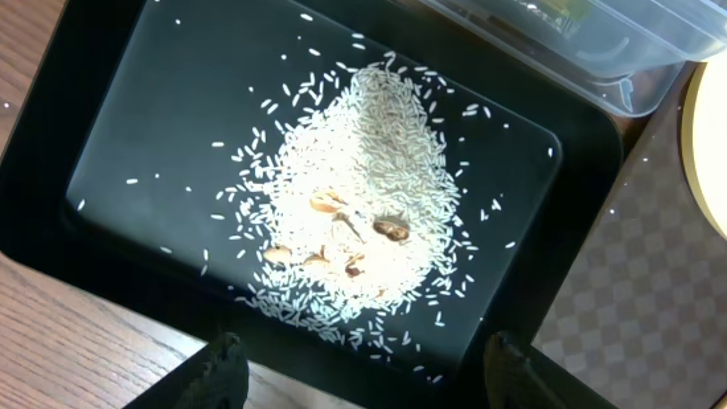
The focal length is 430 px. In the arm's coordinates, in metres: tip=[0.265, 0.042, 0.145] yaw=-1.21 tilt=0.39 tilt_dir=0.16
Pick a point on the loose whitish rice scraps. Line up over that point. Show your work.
Loose whitish rice scraps: at (360, 189)
Going straight down, the gripper lands at: (339, 242)
Offset right in the picture ≈ 0.011 m
Offset up in the picture ≈ 0.030 m
Picture right, in the arm's axes = (cos(yaw), sin(yaw)) = (cos(-1.21), sin(-1.21)) = (0.353, -0.936)
Picture up, in the arm's axes = (-sin(yaw), cos(yaw)) = (0.936, 0.353)
Move = offset right × picture right + offset up × picture up = 0.011 × (0.353, -0.936) + 0.030 × (0.936, 0.353) = (0.032, 0.000) m
New position = tip + move = (0.265, 0.042) + (0.032, 0.000) = (0.297, 0.042) m
Distance to move = √(0.032² + 0.000²) = 0.032 m
Lined up before the move (within 0.02 m)? 0.032 ≥ 0.02, so no
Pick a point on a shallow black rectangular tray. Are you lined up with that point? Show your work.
Shallow black rectangular tray: at (70, 163)
Going straight down, the gripper lands at: (339, 242)
Offset right in the picture ≈ -0.147 m
Offset up in the picture ≈ 0.043 m
Picture right, in the arm's axes = (cos(yaw), sin(yaw)) = (cos(-1.21), sin(-1.21)) = (0.353, -0.936)
Picture up, in the arm's axes = (-sin(yaw), cos(yaw)) = (0.936, 0.353)
Move = offset right × picture right + offset up × picture up = -0.147 × (0.353, -0.936) + 0.043 × (0.936, 0.353) = (-0.012, 0.153) m
New position = tip + move = (0.265, 0.042) + (-0.012, 0.153) = (0.253, 0.195) m
Distance to move = √((-0.012)² + 0.153²) = 0.153 m
Lined up (within 0.02 m)? 0.153 ≥ 0.02, so no
